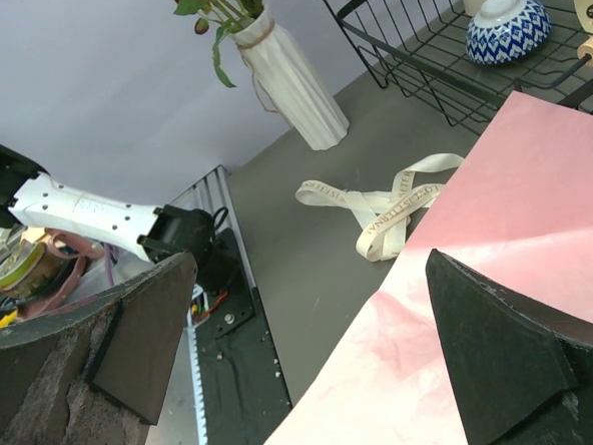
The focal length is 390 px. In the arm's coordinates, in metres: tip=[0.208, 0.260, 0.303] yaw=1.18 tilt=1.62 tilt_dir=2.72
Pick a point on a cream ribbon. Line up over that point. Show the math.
Cream ribbon: pixel (382, 211)
Spot straight below the gripper: (473, 432)
Gap right in the image ≈ -0.048 m
Gap up in the image ≈ 0.272 m
Image right, in the arm's axes = (cos(yaw), sin(yaw)) = (cos(1.18), sin(1.18)) = (0.381, 0.925)
Image up, in the arm's axes = (-sin(yaw), cos(yaw)) = (-0.925, 0.381)
Move = gap right × image right + gap up × image up = -0.048 × (0.381, 0.925) + 0.272 × (-0.925, 0.381) = (-0.270, 0.059) m
Goal = tip + move = (0.208, 0.260) + (-0.270, 0.059) = (-0.062, 0.319) m
Distance to move = √((-0.270)² + 0.059²) = 0.276 m
Already lined up (within 0.02 m)? 0.276 ≥ 0.02, so no
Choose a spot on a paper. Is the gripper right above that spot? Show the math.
Paper: pixel (539, 209)
Spot straight below the gripper: (473, 432)
Gap right in the image ≈ 0.117 m
Gap up in the image ≈ 0.165 m
Image right, in the arm's axes = (cos(yaw), sin(yaw)) = (cos(1.18), sin(1.18)) = (0.381, 0.925)
Image up, in the arm's axes = (-sin(yaw), cos(yaw)) = (-0.925, 0.381)
Move = gap right × image right + gap up × image up = 0.117 × (0.381, 0.925) + 0.165 × (-0.925, 0.381) = (-0.108, 0.171) m
Goal = tip + move = (0.208, 0.260) + (-0.108, 0.171) = (0.100, 0.431) m
Distance to move = √((-0.108)² + 0.171²) = 0.202 m
Lined up (within 0.02 m)? 0.202 ≥ 0.02, so no
